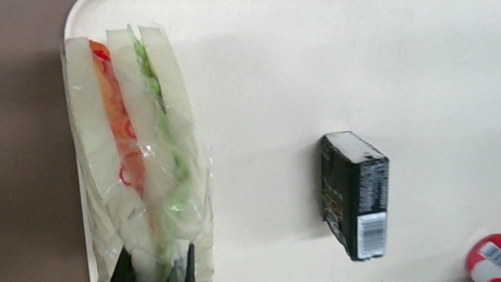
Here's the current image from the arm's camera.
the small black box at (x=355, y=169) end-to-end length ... 0.086 m
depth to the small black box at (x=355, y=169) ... 0.268 m
